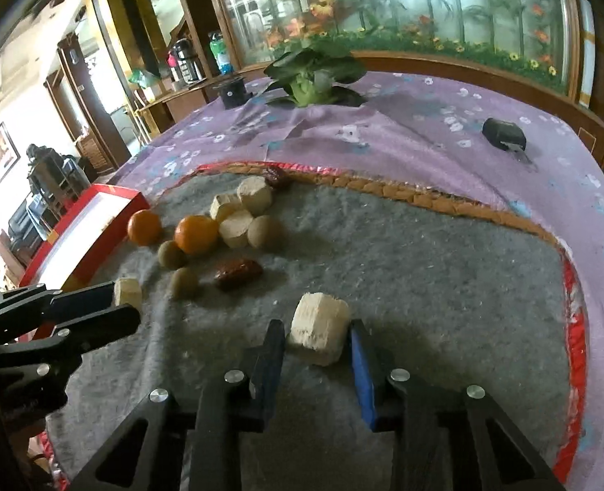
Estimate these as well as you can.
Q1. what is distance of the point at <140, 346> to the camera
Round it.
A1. 0.14m

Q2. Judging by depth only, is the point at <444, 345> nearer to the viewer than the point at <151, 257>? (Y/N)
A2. Y

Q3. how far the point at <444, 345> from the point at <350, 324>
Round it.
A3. 0.05m

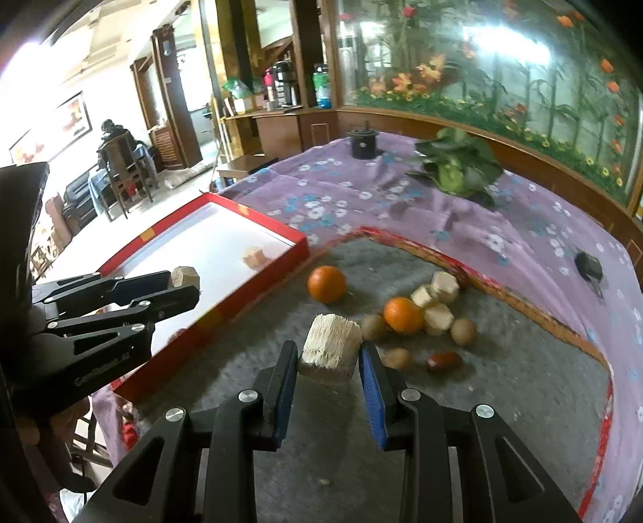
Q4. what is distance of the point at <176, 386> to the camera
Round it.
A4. 0.18m

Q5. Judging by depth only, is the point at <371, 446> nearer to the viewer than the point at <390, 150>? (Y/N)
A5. Y

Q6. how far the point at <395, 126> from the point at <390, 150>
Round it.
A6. 0.81m

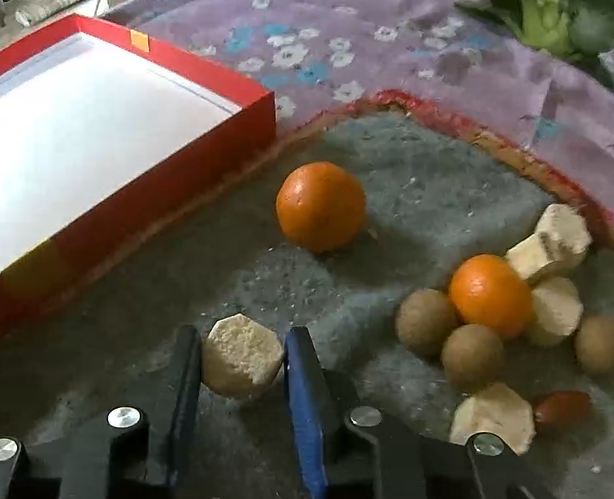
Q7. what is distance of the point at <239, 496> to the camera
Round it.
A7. 0.11m

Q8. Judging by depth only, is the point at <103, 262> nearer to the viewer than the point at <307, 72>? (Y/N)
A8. Y

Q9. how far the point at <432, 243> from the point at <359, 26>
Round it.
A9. 0.22m

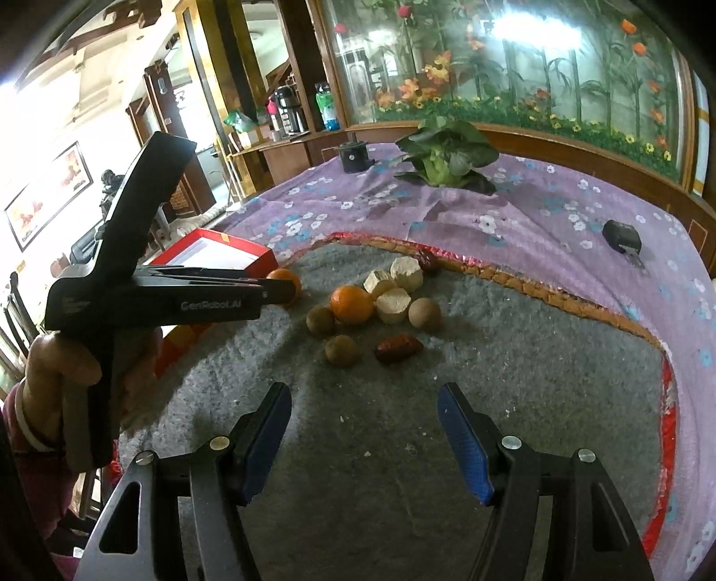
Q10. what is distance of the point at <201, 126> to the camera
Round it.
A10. 2.87m

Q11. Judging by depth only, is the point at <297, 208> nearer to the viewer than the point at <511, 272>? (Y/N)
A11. N

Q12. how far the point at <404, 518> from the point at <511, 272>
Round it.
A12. 0.21m

